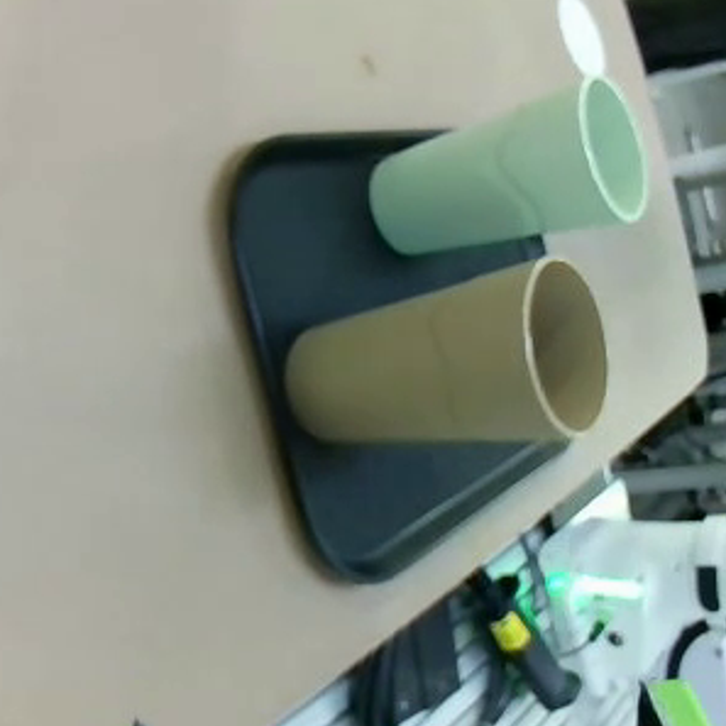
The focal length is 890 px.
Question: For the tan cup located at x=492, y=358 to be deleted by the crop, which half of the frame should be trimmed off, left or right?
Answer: right

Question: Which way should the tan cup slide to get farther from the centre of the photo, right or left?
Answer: right

